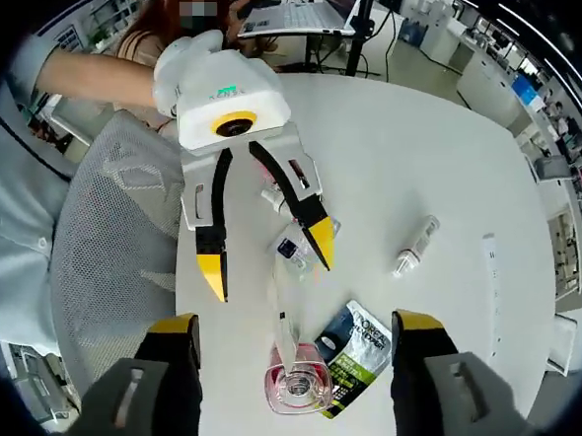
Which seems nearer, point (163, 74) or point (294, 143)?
point (163, 74)

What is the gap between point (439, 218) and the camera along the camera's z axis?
30.2cm

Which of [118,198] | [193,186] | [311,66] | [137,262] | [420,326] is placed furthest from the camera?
[311,66]

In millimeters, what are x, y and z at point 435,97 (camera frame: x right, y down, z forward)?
(433, -371, 436)

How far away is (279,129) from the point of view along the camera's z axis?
14.5cm

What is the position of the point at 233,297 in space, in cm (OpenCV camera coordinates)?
(-7.8, 10.6, 25.8)

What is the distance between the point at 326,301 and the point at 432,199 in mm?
262

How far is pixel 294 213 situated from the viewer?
0.547 ft

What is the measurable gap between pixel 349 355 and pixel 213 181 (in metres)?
0.262

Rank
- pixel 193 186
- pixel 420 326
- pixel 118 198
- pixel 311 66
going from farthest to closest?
1. pixel 311 66
2. pixel 118 198
3. pixel 193 186
4. pixel 420 326

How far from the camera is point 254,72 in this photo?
90 millimetres

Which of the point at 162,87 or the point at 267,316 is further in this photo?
the point at 267,316

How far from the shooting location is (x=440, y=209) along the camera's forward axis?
0.308m

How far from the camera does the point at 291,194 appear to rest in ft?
0.541

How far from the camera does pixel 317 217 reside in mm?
169

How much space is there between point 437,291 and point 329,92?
0.452m

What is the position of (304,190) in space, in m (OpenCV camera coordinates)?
(0.011, -0.022, 0.164)

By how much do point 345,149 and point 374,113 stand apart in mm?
139

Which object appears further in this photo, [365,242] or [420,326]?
[365,242]

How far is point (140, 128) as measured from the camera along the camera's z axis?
233 mm

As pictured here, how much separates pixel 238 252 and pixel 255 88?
0.228 metres

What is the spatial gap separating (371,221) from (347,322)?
0.151 metres

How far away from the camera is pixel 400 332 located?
0.254 ft
